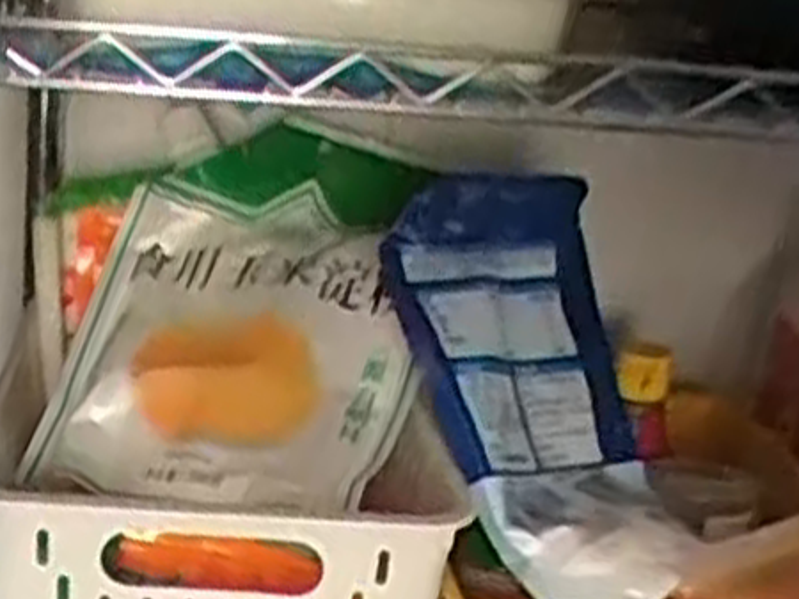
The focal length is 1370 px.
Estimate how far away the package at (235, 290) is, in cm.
62.6
